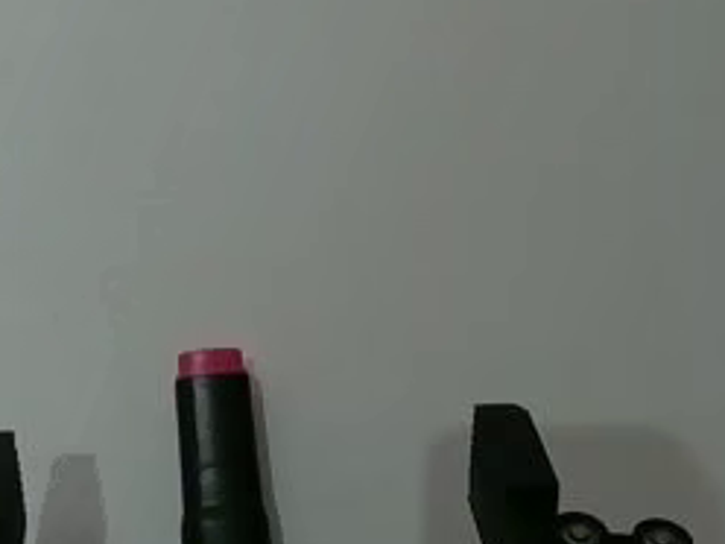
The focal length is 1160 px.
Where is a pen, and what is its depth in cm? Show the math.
Location: (220, 507)
Edges: (182, 538), (270, 532)
Span in the image = √((270 − 182)² + (538 − 532)²) = 88 px
Actual span ≈ 1.5 cm
Depth = focal length × actual span ÷ span in the image = 1160 × 1.5 ÷ 88 = 19.8 cm
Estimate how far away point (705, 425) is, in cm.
22.1
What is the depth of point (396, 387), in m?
0.224
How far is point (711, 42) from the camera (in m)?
0.256
